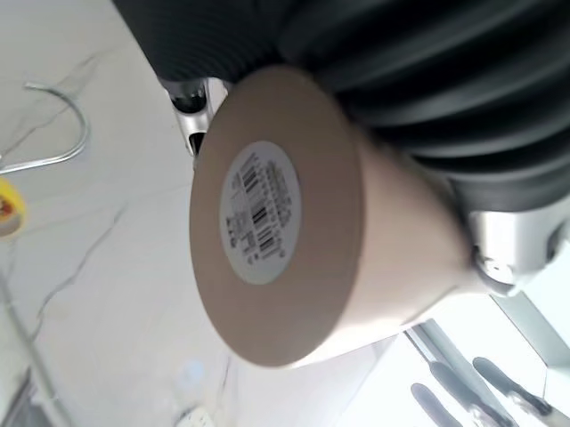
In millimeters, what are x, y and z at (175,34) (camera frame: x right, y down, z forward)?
(-28, -47, 67)

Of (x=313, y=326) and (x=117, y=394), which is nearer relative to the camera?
(x=313, y=326)

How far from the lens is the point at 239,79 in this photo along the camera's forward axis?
8.2 centimetres

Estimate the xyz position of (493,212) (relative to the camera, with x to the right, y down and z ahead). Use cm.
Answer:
(5.1, -0.4, 7.0)

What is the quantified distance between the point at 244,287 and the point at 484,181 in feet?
0.22

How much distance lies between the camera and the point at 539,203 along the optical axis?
0.209ft

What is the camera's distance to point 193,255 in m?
0.11

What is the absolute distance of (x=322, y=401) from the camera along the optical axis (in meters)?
0.74

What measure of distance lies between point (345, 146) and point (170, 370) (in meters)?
0.71

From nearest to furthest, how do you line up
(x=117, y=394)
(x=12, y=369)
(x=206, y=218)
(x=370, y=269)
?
(x=370, y=269) < (x=206, y=218) < (x=12, y=369) < (x=117, y=394)

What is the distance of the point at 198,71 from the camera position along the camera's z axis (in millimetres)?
80

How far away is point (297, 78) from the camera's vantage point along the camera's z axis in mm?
67

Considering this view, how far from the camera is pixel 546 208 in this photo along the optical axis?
6.4 cm

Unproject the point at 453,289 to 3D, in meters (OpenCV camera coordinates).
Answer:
(0.050, 0.018, 0.086)

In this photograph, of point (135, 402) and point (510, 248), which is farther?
point (135, 402)

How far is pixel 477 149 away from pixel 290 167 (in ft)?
0.13

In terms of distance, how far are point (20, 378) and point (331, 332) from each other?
1.912 ft

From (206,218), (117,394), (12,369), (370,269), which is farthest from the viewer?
(117,394)

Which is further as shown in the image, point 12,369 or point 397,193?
point 12,369

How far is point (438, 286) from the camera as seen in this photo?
0.08 metres

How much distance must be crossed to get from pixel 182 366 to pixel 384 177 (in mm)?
713

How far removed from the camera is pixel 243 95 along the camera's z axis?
8.1cm
